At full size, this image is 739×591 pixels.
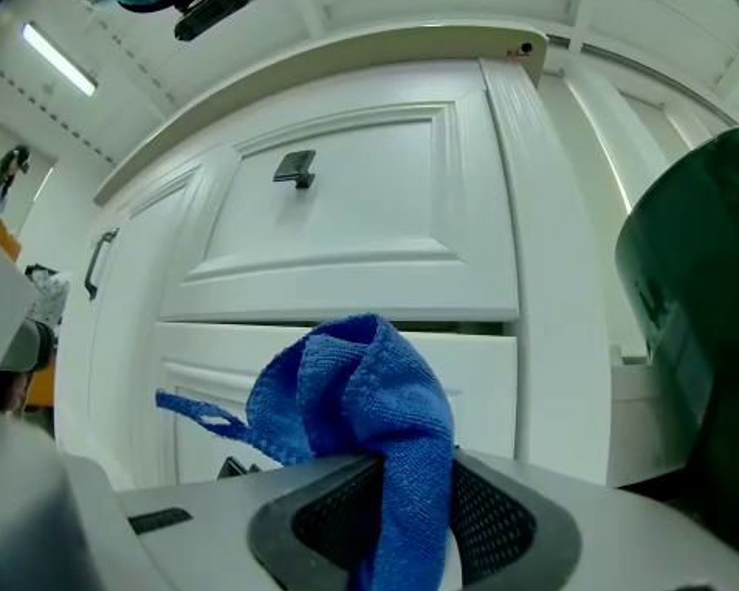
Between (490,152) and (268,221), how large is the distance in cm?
17.6

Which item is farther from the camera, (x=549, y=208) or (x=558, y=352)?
(x=549, y=208)

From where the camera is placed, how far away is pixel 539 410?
0.281 feet

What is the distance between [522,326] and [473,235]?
0.061 meters

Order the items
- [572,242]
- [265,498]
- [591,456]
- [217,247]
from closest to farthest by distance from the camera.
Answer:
[265,498], [591,456], [572,242], [217,247]

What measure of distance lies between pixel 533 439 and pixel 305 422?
0.108 metres

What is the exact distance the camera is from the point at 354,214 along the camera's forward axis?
164mm

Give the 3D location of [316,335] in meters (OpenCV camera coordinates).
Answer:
(-0.023, 0.017, 0.103)

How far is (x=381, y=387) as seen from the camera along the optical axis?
8.6 cm

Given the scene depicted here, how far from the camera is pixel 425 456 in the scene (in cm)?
7.4

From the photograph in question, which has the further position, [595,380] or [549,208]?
[549,208]

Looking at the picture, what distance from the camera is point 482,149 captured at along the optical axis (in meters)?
0.148

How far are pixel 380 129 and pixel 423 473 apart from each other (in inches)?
9.56

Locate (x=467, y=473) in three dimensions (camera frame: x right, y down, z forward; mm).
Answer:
(34, 65, 65)

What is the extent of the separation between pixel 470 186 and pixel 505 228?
39 mm

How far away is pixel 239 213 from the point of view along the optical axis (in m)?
0.203

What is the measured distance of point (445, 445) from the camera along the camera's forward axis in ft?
0.251

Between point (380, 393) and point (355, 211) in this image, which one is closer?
point (380, 393)

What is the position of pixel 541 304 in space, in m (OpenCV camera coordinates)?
(0.090, 0.003, 0.102)

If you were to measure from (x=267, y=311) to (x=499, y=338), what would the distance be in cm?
14.0

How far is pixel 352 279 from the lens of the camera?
0.459 feet

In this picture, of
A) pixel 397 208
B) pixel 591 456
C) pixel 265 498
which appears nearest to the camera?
pixel 265 498

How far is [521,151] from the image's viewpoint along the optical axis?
0.138 metres
